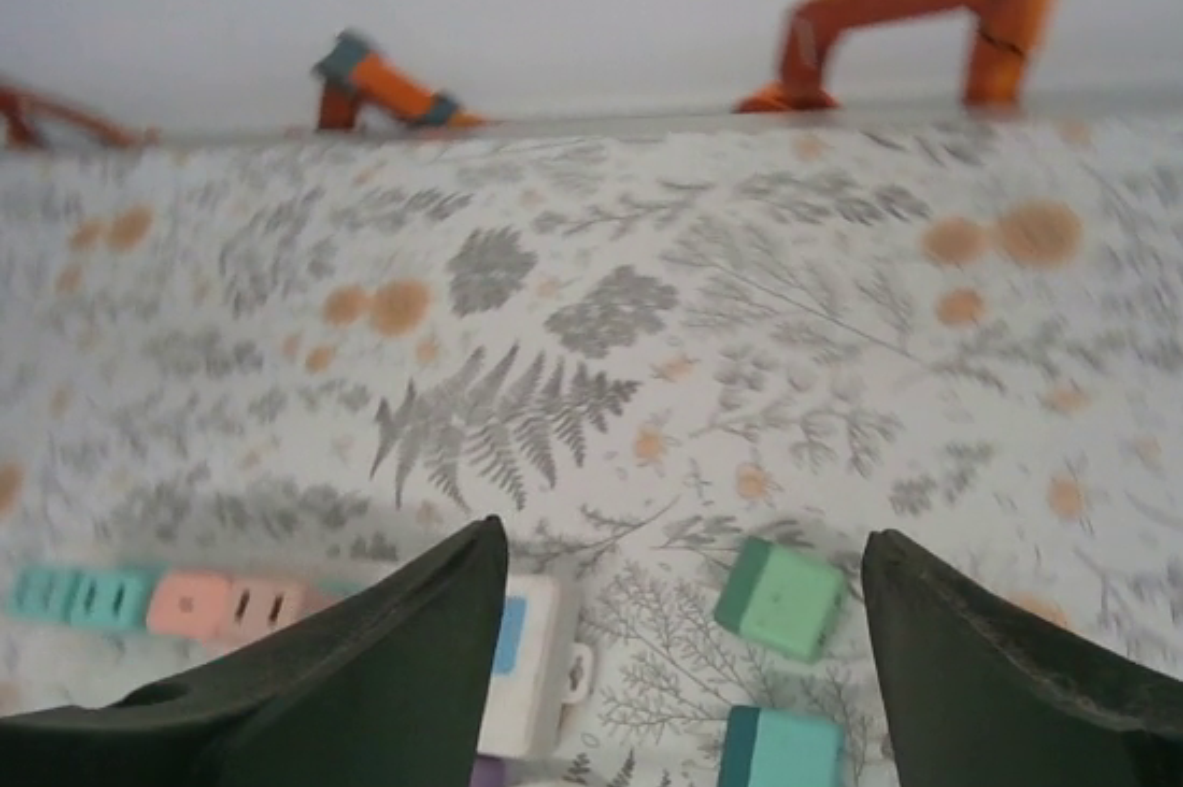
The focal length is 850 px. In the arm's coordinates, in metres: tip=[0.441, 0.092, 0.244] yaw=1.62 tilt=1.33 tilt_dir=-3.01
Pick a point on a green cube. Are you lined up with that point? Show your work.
Green cube: pixel (781, 596)
Spot straight below the gripper: (857, 716)
Offset right in the image: about -0.024 m
Offset up in the image: about 0.045 m
Image right, in the arm's axes = (cos(yaw), sin(yaw)) = (cos(1.62), sin(1.62)) = (-0.049, 0.999)
Image up, in the arm's axes = (-sin(yaw), cos(yaw)) = (-0.999, -0.049)
Move = offset right * image right + offset up * image up = -0.024 * (-0.049, 0.999) + 0.045 * (-0.999, -0.049) = (-0.044, -0.026) m
Target = tip + move = (0.441, 0.092) + (-0.044, -0.026) = (0.397, 0.066) m
Length of the move = sqrt((-0.044)^2 + (-0.026)^2) = 0.051 m
Lined up (within 0.02 m)? 0.051 >= 0.02, so no
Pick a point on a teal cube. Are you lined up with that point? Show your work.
Teal cube: pixel (781, 764)
Spot straight below the gripper: (857, 716)
Offset right in the image: about -0.026 m
Offset up in the image: about -0.020 m
Image right, in the arm's axes = (cos(yaw), sin(yaw)) = (cos(1.62), sin(1.62)) = (-0.049, 0.999)
Image up, in the arm's axes = (-sin(yaw), cos(yaw)) = (-0.999, -0.049)
Move = offset right * image right + offset up * image up = -0.026 * (-0.049, 0.999) + (-0.020) * (-0.999, -0.049) = (0.021, -0.025) m
Target = tip + move = (0.441, 0.092) + (0.021, -0.025) = (0.462, 0.067) m
Length of the move = sqrt(0.021^2 + (-0.025)^2) = 0.033 m
Lined up (within 0.02 m)? 0.033 >= 0.02, so no
